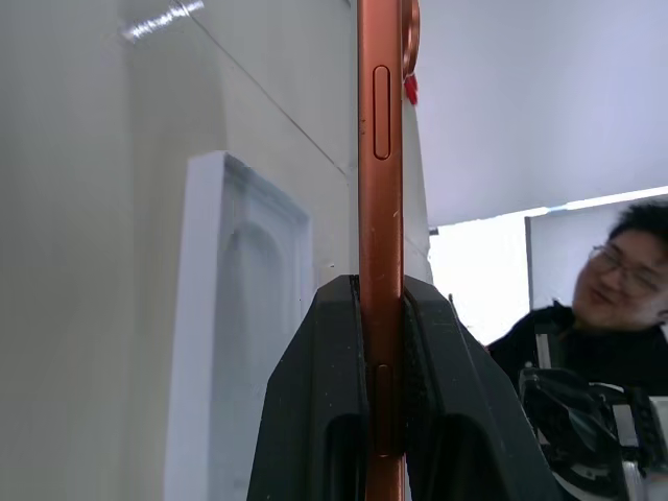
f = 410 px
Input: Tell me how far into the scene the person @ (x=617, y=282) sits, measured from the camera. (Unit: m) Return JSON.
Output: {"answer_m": 0.847}
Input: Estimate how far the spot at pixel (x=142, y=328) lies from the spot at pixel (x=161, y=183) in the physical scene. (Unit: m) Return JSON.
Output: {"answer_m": 0.062}
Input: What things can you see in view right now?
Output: An orange phone, a white tray-like box, a person with glasses, black equipment
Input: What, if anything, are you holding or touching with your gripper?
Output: I am holding a thin orange phone by its sides between my black fingers.
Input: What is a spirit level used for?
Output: A spirit level is used to check whether a surface is perfectly horizontal or vertical.
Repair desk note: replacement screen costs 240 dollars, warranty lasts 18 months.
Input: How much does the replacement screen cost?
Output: 240 dollars
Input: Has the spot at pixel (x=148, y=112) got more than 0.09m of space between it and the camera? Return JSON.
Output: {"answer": true}
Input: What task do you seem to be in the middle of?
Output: I seem to be moving a phone, perhaps to or from the white box on the table.
